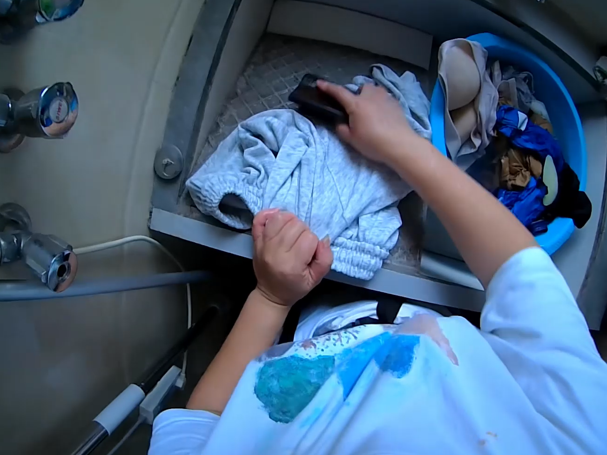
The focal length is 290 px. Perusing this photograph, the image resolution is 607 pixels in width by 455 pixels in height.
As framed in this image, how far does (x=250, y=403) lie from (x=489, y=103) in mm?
511

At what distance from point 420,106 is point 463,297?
0.29m

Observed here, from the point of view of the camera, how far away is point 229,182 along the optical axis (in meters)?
0.32

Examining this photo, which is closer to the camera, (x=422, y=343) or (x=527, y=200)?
(x=422, y=343)

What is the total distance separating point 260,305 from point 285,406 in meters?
0.15

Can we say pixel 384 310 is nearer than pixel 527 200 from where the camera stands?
Yes

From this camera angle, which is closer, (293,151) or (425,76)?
(293,151)

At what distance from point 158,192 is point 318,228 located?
0.732 ft

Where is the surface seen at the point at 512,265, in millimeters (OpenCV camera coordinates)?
(208, 37, 226)

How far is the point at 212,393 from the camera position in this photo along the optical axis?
1.005 feet

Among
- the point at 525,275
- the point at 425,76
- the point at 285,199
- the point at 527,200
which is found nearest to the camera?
the point at 525,275

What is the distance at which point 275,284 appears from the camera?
313mm

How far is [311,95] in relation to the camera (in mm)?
369

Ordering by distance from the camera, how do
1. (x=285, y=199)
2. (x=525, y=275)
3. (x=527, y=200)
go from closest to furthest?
(x=525, y=275)
(x=285, y=199)
(x=527, y=200)

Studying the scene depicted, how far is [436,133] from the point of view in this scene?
0.36 meters

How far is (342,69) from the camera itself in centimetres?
45.2

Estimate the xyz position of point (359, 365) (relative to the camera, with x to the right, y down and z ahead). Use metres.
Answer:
(0.052, 0.123, 0.234)

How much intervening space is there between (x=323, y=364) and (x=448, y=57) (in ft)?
1.31

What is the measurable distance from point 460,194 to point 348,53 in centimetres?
36.1

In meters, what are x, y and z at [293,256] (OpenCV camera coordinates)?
(-0.010, 0.030, 0.293)

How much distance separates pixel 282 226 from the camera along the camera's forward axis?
11.93 inches

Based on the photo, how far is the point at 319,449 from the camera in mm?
156

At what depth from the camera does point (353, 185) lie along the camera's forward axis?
356mm
